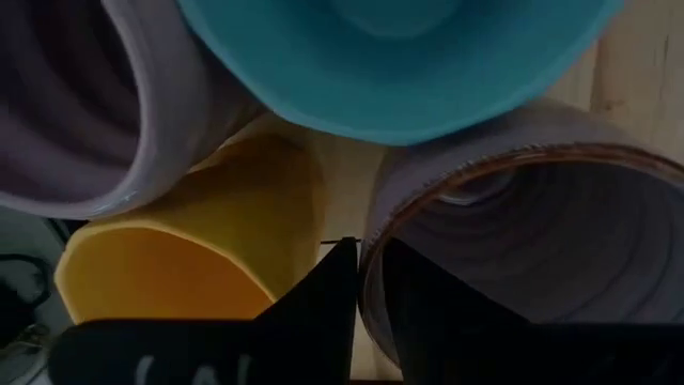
* **lens-to-pixel x=207, y=67 distance:** 8.1 cm
* **pixel x=625, y=243 depth estimate:** 11.5 cm
* **farther target (pixel x=63, y=194, pixel x=656, y=118):** Pixel x=656, y=118
